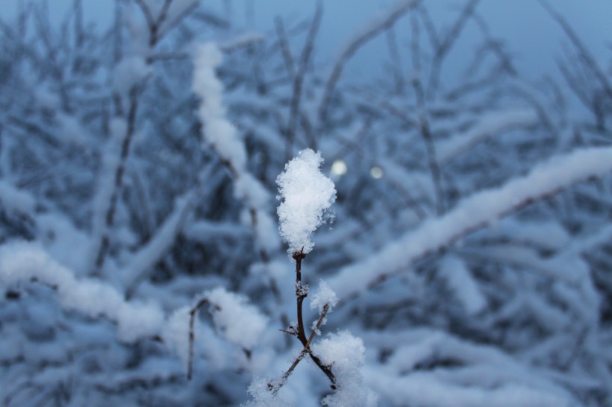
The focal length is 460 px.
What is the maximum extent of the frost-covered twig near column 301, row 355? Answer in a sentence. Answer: The estimate for the length of the frost-covered twig near column 301, row 355 is 0.040 m.
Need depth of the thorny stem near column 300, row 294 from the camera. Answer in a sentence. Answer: The thorny stem near column 300, row 294 appears at a camera distance of 0.163 m.
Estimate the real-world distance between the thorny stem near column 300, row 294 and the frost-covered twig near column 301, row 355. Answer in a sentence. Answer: The thorny stem near column 300, row 294 and the frost-covered twig near column 301, row 355 are 0.026 m apart.
